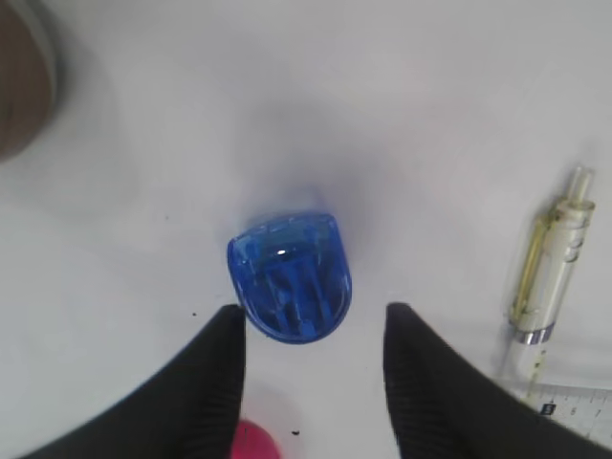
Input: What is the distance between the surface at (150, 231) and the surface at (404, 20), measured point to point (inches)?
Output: Roughly 4.1in.
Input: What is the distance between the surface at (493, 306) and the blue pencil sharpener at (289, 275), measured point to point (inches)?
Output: Roughly 3.1in.
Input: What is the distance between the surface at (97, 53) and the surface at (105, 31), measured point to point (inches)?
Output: Roughly 0.3in.
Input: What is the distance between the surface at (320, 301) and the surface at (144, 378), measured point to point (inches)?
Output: Roughly 3.0in.
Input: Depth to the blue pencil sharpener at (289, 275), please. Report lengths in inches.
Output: Roughly 5.7in.
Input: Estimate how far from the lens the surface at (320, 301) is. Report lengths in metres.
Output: Roughly 0.148m.
